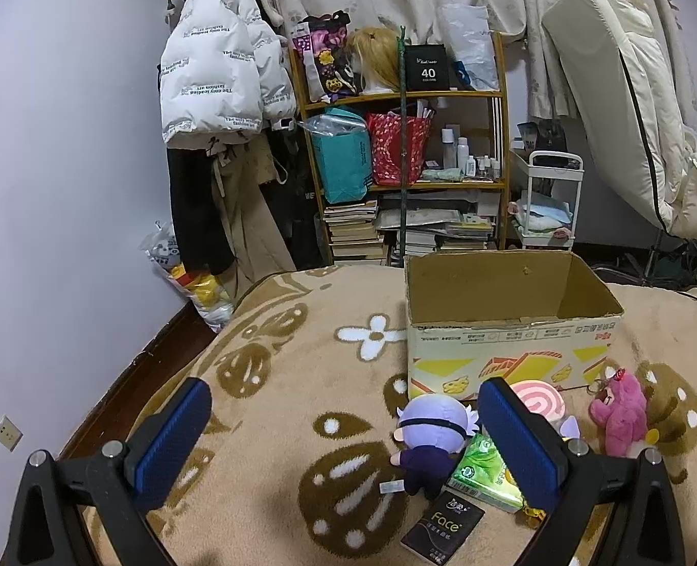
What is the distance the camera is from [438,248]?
119.9cm

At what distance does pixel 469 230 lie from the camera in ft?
3.634

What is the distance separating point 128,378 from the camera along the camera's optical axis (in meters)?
0.952

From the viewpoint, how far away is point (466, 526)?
0.630 feet

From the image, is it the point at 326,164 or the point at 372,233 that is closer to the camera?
the point at 326,164

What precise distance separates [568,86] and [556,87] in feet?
0.182

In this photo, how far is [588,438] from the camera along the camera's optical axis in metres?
0.243

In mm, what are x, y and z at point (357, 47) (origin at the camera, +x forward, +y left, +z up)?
(870, -33, 821)

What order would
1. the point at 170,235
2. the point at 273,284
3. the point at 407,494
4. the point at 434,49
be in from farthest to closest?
1. the point at 170,235
2. the point at 434,49
3. the point at 273,284
4. the point at 407,494

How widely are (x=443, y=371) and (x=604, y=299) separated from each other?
0.720 ft

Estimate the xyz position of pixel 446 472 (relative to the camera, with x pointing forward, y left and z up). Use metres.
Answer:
(0.236, -0.089, -0.170)

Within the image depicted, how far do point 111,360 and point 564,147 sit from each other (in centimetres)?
168.9

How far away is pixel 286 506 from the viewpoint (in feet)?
0.813

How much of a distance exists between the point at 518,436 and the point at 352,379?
31.6cm

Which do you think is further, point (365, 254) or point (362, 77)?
point (365, 254)

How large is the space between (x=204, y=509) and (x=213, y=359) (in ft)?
0.852

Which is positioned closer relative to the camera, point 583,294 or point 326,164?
point 583,294

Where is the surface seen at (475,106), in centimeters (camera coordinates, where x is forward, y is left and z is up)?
(106.6, -52.1, 72.4)

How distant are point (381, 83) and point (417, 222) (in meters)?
0.528

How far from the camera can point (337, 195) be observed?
1.084 metres

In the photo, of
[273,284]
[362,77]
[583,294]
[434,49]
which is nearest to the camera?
[583,294]

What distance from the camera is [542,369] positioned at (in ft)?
0.923

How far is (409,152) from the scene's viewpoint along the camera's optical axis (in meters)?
0.983
